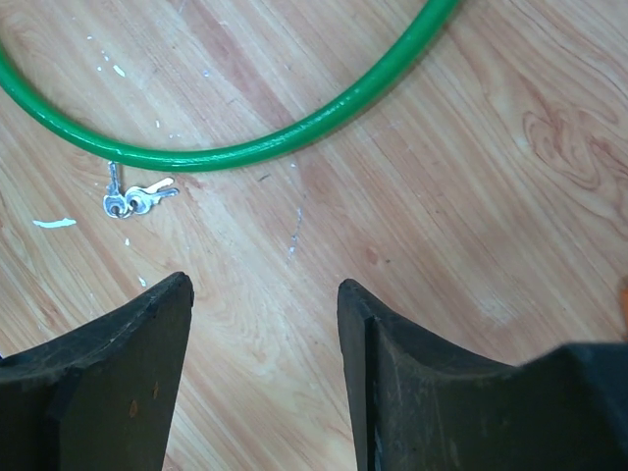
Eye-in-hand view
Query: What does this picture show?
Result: It shows an open dark gripper above a wood-grain surface with a few small silver keys and a curved, shiny green tube or cable.
Query: Compare point (x=1, y=236) with point (x=466, y=265): which one is closer to the camera?
Result: The closer one is point (x=466, y=265).
Query: which is nearer, point (x=352, y=35) or point (x=413, y=353)
Result: Point (x=413, y=353) is closer to the camera.
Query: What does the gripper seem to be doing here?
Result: It seems to be hovering open above the surface, possibly about to pick up the small keys.
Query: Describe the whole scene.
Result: Two dark gripper fingers reach in from the bottom of the view over a light brown wood-grain surface with some pale scuffs and marks. A shiny green tube or cable curves across the upper part, and a small bunch of silver keys lies just below it on the left. A blurry orange-brown shape is partly visible at the right edge.
Query: how far is it point (x=361, y=292) to point (x=352, y=35)
[cm]
Result: roughly 14.2 cm
Query: Distance of the small silver keys at (x=132, y=199) from the lens? [cm]
Result: Somewhere near 24.2 cm.
